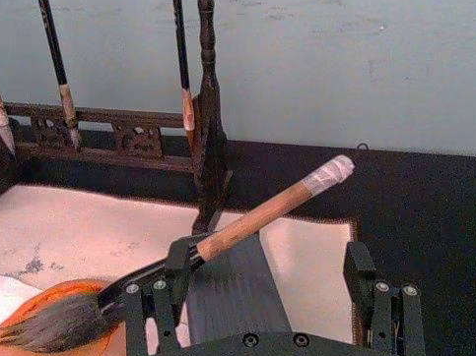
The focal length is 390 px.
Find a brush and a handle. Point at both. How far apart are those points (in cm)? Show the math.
Brush: pixel (78, 320), depth ≈ 23.7 cm
Handle: pixel (336, 170), depth ≈ 24.9 cm
Difference across the image ≈ 18.6 cm
Depth difference = 24.9 − 23.7 = 1.2 cm
Total distance = √(difference across the image² + depth difference²) = √(18.6² + 1.2²) = 18.6 cm
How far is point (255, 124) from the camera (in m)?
0.522
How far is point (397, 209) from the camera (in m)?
0.385
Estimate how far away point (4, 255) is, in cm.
34.8
